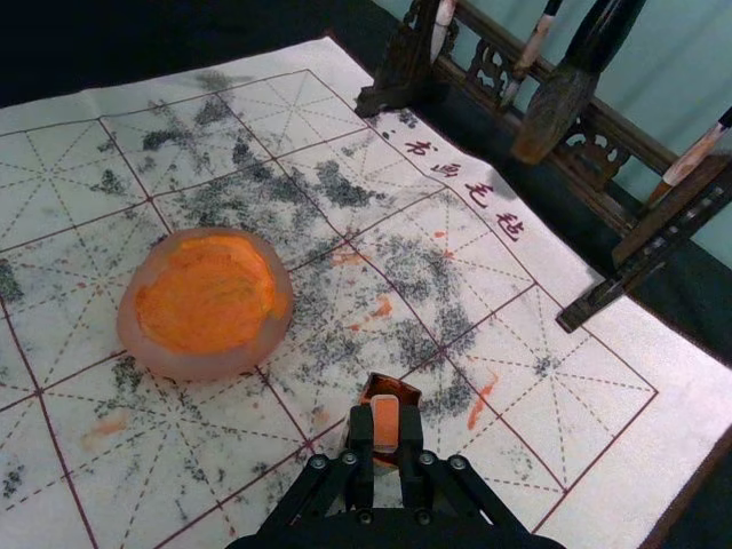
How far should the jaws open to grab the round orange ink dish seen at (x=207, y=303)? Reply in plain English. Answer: The round orange ink dish seen at (x=207, y=303) has a width of 0.093 m.
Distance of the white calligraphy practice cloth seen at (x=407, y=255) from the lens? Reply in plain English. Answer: The estimated depth of the white calligraphy practice cloth seen at (x=407, y=255) from the camera is 0.309 m.
